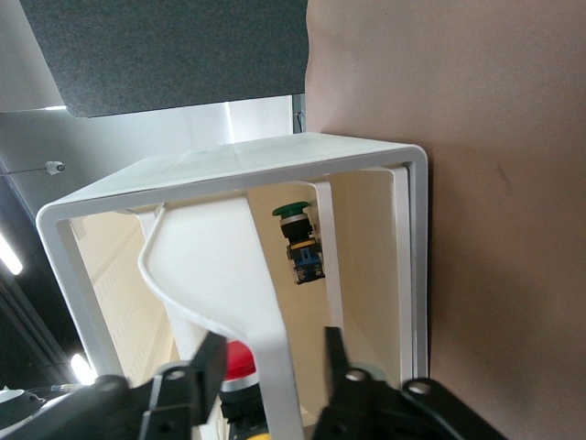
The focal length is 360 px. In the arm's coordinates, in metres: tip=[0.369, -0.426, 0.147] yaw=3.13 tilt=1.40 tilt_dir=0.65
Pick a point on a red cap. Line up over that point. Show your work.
Red cap: at (241, 361)
Spot straight below the gripper: (554, 294)
Error right in the image ≈ -0.009 m
Error up in the image ≈ -0.014 m
Image right, in the arm's axes = (cos(yaw), sin(yaw)) = (cos(3.13), sin(3.13)) = (-1.000, 0.012)
Image up, in the arm's axes = (-sin(yaw), cos(yaw)) = (-0.012, -1.000)
Move = error right × image right + error up × image up = -0.009 × (-1.000, 0.012) + (-0.014) × (-0.012, -1.000) = (0.009, 0.014) m
Goal = tip + move = (0.369, -0.426) + (0.009, 0.014) = (0.378, -0.412) m
Length of the move = √(0.009² + 0.014²) = 0.017 m
Lined up before moving (within 0.02 m)? 0.017 < 0.02, so yes
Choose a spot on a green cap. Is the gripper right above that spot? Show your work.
Green cap: at (289, 210)
Spot straight below the gripper: (554, 294)
Error right in the image ≈ -0.178 m
Error up in the image ≈ -0.066 m (measured in the arm's xy plane; from this camera angle, the point appears above the landing spot)
Image right, in the arm's axes = (cos(yaw), sin(yaw)) = (cos(3.13), sin(3.13)) = (-1.000, 0.012)
Image up, in the arm's axes = (-sin(yaw), cos(yaw)) = (-0.012, -1.000)
Move = error right × image right + error up × image up = -0.178 × (-1.000, 0.012) + (-0.066) × (-0.012, -1.000) = (0.179, 0.064) m
Goal = tip + move = (0.369, -0.426) + (0.179, 0.064) = (0.548, -0.362) m
Length of the move = √(0.179² + 0.064²) = 0.190 m
Lined up (within 0.02 m)? 0.190 ≥ 0.02, so no
